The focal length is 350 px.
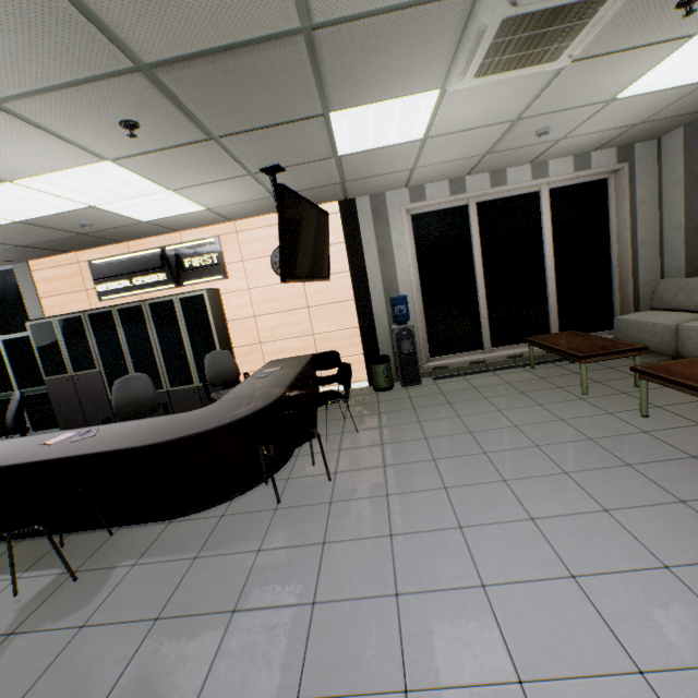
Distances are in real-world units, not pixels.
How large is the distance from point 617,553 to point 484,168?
5323 millimetres

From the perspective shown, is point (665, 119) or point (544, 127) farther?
point (665, 119)

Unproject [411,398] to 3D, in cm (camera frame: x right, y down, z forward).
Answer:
(97, 77, 539)

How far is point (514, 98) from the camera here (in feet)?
10.9

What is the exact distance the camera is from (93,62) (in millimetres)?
1985

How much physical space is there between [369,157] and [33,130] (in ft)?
10.2

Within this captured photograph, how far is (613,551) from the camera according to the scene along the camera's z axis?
2.09 metres

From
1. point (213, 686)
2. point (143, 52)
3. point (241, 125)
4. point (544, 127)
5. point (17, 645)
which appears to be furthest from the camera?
point (544, 127)

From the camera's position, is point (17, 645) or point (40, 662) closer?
point (40, 662)

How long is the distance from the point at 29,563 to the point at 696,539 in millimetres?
4889

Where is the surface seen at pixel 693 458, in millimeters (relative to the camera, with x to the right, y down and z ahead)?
(2777, 885, 2816)

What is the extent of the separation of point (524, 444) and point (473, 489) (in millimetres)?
930

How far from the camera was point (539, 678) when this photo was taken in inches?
59.9

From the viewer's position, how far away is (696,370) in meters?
3.22

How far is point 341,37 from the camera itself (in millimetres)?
2125

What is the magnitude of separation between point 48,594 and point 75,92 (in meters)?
3.46

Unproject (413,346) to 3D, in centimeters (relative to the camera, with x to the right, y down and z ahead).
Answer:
(109, -5, 584)

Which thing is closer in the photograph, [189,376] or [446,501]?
[446,501]

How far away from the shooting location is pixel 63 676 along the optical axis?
1904 millimetres

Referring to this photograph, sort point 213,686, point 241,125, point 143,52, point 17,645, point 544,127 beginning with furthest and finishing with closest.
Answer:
point 544,127
point 241,125
point 17,645
point 143,52
point 213,686

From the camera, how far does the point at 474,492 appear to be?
9.41 feet

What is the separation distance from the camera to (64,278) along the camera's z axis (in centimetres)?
644

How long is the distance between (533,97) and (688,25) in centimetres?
108
